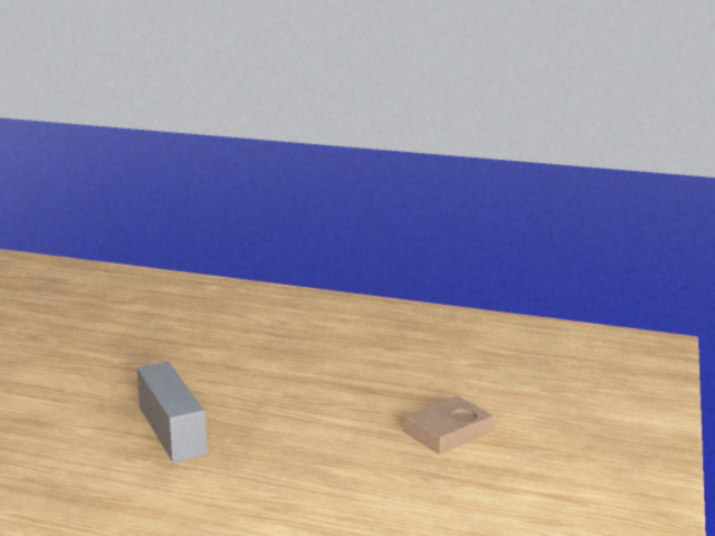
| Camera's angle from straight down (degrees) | 70 |
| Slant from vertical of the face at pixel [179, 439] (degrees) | 0 |
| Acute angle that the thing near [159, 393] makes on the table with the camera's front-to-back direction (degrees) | 27 |
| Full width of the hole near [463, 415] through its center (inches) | 1.1 |
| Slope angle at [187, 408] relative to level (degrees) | 1 |
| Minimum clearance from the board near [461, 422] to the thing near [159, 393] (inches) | 7.9 |
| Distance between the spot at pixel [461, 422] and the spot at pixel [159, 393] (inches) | 12.0 |
